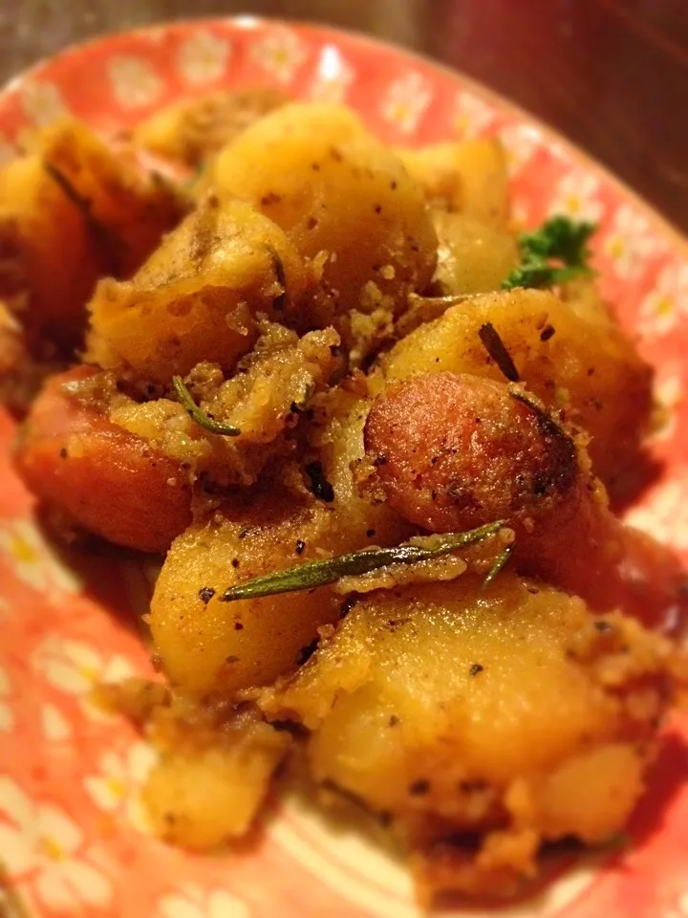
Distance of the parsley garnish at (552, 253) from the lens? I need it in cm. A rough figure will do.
20 centimeters
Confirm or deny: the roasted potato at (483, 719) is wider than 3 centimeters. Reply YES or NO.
YES
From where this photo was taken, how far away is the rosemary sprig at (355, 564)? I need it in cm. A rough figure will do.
15 centimeters
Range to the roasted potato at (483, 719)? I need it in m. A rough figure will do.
0.14 meters
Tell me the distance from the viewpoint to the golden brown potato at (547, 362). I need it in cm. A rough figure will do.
17 centimeters
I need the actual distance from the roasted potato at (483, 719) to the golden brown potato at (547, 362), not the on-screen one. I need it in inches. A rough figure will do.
2 inches
